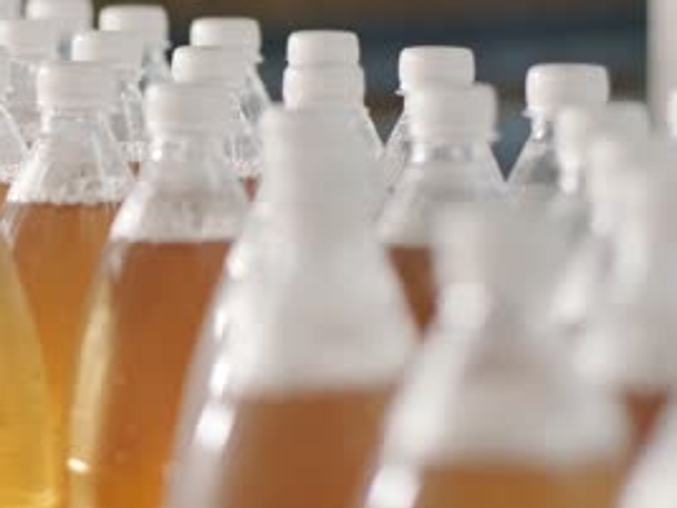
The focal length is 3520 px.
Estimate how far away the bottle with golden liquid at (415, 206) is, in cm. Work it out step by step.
Endpoints: (479, 84), (421, 329)
True size ≈ 8.8 cm
Size in pixels = sqrt((479 - 421)^2 + (329 - 84)^2) = 252 px
Distance = focal length * true size / size in pixels = 3520 * 8.8 / 252 = 122.9 cm
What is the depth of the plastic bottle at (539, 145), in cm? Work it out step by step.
Endpoints: (568, 62), (545, 194)
True size ≈ 5.1 cm
Size in pixels = sqrt((568 - 545)^2 + (194 - 62)^2) = 134 px
Distance = focal length * true size / size in pixels = 3520 * 5.1 / 134 = 134.0 cm
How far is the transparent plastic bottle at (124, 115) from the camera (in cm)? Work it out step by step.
Endpoints: (75, 35), (143, 160)
True size ≈ 6.3 cm
Size in pixels = sqrt((143 - 75)^2 + (160 - 35)^2) = 142 px
Distance = focal length * true size / size in pixels = 3520 * 6.3 / 142 = 156.2 cm
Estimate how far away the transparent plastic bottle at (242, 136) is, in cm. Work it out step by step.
Endpoints: (175, 49), (258, 177)
True size ≈ 6.2 cm
Size in pixels = sqrt((258 - 175)^2 + (177 - 49)^2) = 153 px
Distance = focal length * true size / size in pixels = 3520 * 6.2 / 153 = 142.6 cm
